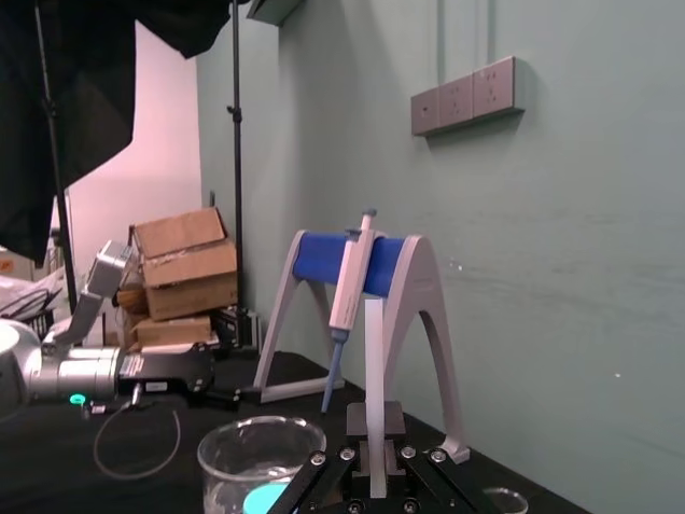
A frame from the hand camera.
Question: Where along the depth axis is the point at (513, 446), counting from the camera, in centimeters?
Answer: 79.2

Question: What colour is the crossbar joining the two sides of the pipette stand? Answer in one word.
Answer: Blue

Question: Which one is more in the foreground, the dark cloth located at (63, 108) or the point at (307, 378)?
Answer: point at (307, 378)

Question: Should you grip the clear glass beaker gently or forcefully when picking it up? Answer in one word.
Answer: Gently

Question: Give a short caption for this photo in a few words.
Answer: Pipette on a stand beside a robot arm

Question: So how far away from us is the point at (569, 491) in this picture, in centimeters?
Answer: 70.2

